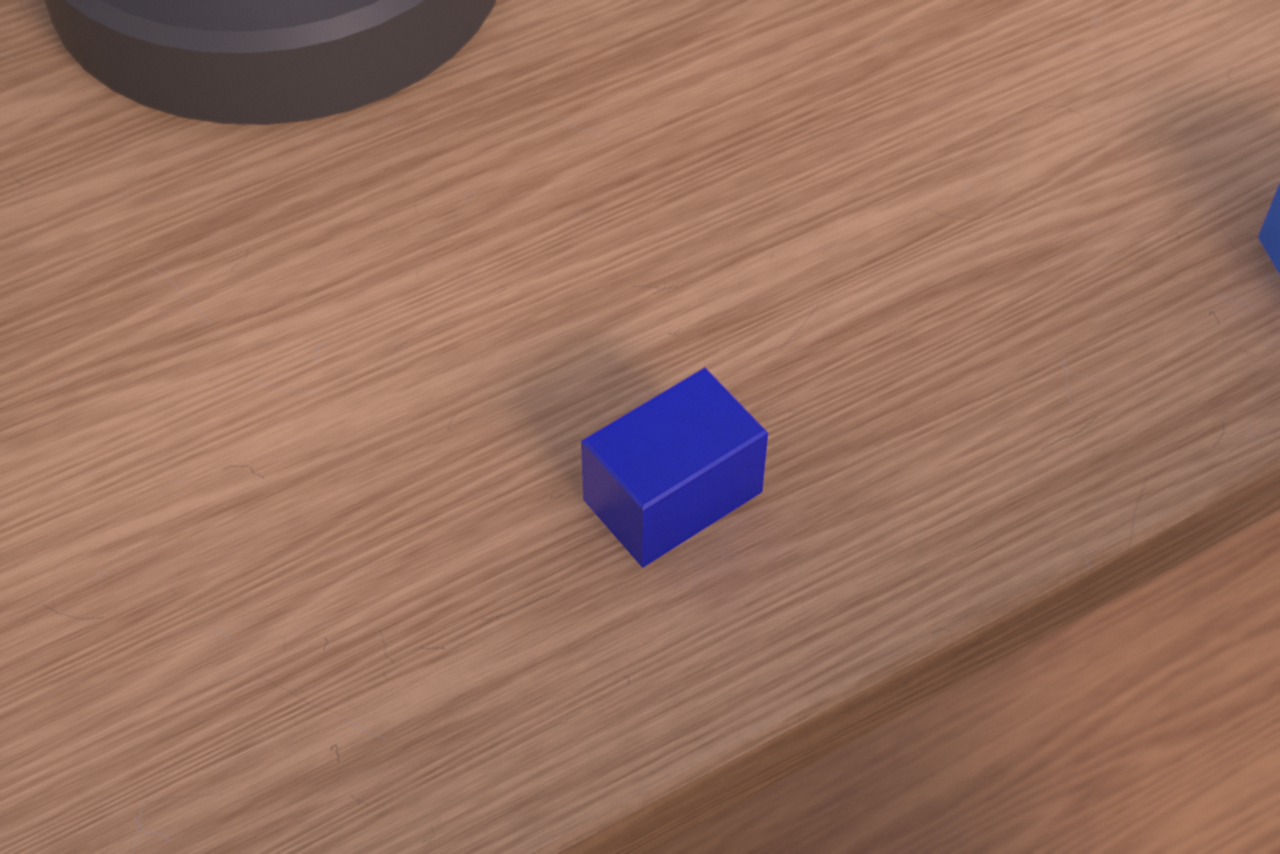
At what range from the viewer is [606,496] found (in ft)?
1.467

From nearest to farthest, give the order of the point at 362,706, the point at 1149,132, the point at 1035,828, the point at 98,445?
the point at 362,706
the point at 98,445
the point at 1149,132
the point at 1035,828

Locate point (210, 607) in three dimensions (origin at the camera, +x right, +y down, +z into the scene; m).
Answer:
(-0.101, 0.042, 0.446)

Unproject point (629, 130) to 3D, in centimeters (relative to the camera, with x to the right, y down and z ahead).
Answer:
(-0.3, -8.4, 53.7)

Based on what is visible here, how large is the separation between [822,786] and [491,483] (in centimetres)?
73.6

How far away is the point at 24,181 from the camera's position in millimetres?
525

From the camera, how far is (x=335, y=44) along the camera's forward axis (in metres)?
0.515

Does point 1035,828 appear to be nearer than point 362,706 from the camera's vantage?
No

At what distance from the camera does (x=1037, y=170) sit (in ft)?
1.734

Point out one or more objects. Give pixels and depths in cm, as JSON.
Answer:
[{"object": "block", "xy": [673, 466], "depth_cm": 43.7}]

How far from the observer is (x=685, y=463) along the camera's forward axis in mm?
438

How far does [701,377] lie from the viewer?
17.81 inches

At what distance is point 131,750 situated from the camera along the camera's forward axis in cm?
42.4

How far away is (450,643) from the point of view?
44.0cm

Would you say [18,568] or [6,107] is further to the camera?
[6,107]

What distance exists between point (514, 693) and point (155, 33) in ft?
0.692

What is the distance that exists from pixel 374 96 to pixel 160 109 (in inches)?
2.37

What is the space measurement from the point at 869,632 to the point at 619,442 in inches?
2.88
